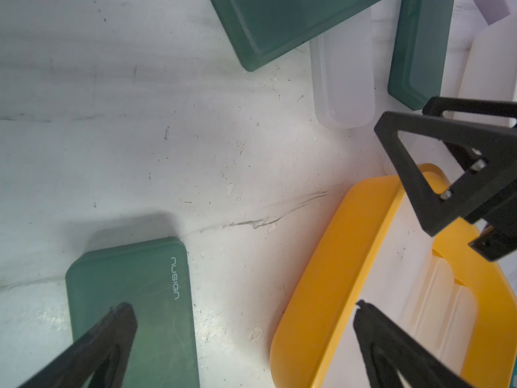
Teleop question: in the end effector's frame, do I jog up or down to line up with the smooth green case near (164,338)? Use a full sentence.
To aim directly at the smooth green case near (164,338), the end effector must shift, in its own frame, down.
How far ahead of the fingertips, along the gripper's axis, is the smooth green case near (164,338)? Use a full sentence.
The fingertips would draw level with the smooth green case near (164,338) after a forward move of 0.03 metres.
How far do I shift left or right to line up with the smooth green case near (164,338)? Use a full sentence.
The lateral offset of the smooth green case near (164,338) from the gripper fingertips is 0.06 metres left.
